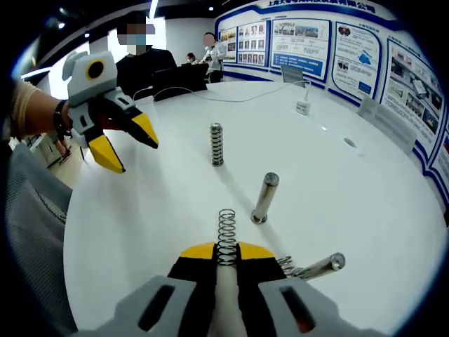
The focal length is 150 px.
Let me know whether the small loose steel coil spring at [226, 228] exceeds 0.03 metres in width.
no

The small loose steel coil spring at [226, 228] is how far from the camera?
Depth: 13.3 centimetres.

